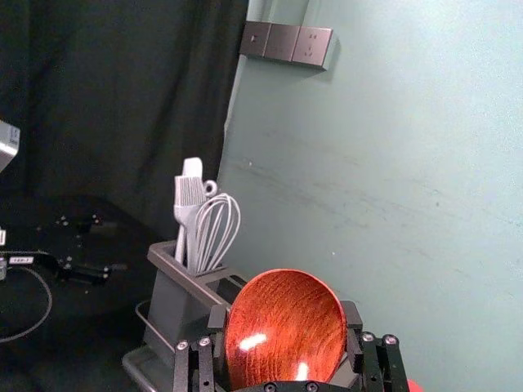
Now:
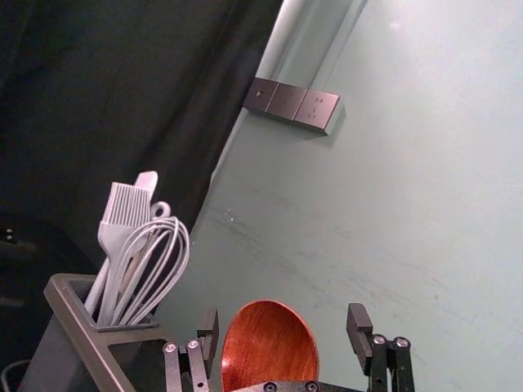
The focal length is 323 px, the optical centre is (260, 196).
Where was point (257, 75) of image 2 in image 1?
[248, 18]
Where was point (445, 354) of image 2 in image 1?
[447, 248]
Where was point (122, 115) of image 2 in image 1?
[132, 88]
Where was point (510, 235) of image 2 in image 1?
[499, 141]
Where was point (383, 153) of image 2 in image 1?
[380, 81]
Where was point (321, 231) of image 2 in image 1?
[332, 162]
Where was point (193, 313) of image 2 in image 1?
[232, 248]
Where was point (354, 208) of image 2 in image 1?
[359, 137]
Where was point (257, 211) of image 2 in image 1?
[272, 152]
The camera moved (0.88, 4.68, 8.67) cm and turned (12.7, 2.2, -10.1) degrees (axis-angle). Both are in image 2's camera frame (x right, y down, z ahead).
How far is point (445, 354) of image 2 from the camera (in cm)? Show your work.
Match in image 1: (447, 248)
Lens distortion: small
With the camera's turn undone = (447, 248) rotated by (-12.7, -2.2, 10.1) degrees = (425, 357)
Parallax in x = 425 - 445 = -20 px
Pixels from centre = 425 - 260 = 165 px
Depth = (focal length * move right - pixels from centre * move ahead) / parallax = (323 * 0.88 - 165 * 8.67) / (-20) = (284.24 - 1430.55) / (-20) = -1146.31 / (-20) = 57.3 cm
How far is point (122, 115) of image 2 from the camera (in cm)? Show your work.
Match in image 1: (132, 88)
Lens distortion: small
With the camera's turn undone = (132, 88) rotated by (-12.7, -2.2, 10.1) degrees = (139, 141)
Parallax in y = 141 - 115 = 26 px
Pixels from centre = 141 - 196 = -55 px
Depth = (focal length * move down - pixels from centre * move ahead) / parallax = (323 * 4.68 - (-55) * 8.67) / 26 = (1511.64 - (-476.85)) / 26 = 1988.49 / 26 = 76.5 cm
